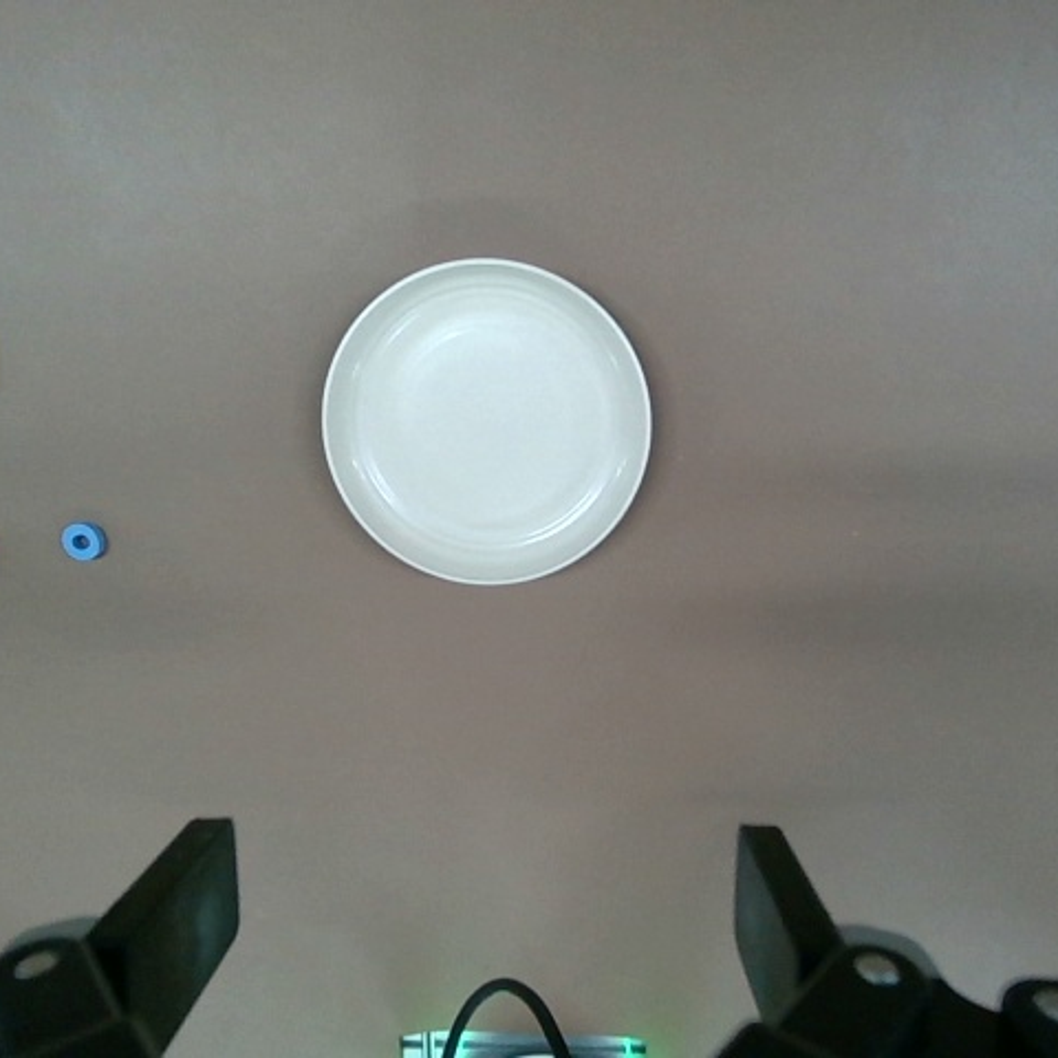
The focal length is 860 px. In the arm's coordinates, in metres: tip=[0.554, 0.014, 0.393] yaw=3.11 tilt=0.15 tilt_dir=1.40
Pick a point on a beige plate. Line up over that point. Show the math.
Beige plate: pixel (488, 422)
Spot straight below the gripper: (539, 467)
Error right in the picture ≈ -0.031 m
Error up in the picture ≈ 0.029 m
Picture right, in the arm's axes = (cos(yaw), sin(yaw)) = (cos(3.11), sin(3.11)) = (-1.000, 0.032)
Picture up, in the arm's axes = (-sin(yaw), cos(yaw)) = (-0.032, -1.000)
Move = error right * picture right + error up * picture up = -0.031 * (-1.000, 0.032) + 0.029 * (-0.032, -1.000) = (0.030, -0.030) m
Goal = tip + move = (0.554, 0.014) + (0.030, -0.030) = (0.584, -0.016) m
Length of the move = sqrt(0.030^2 + (-0.030)^2) = 0.042 m
Already lined up (within 0.02 m)? 0.042 >= 0.02, so no
